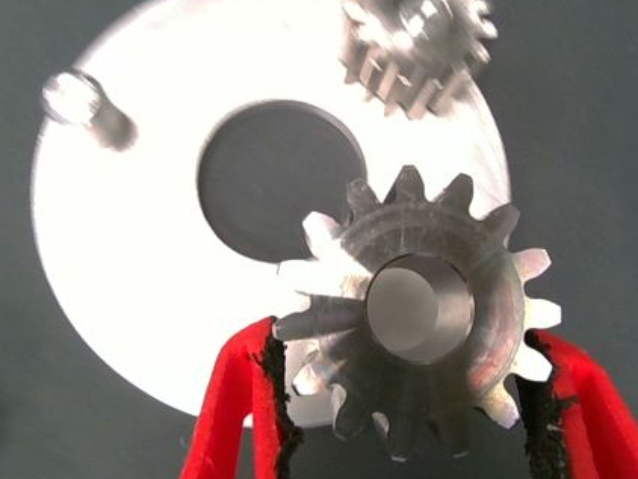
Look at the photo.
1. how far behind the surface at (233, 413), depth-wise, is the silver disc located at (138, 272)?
81 mm
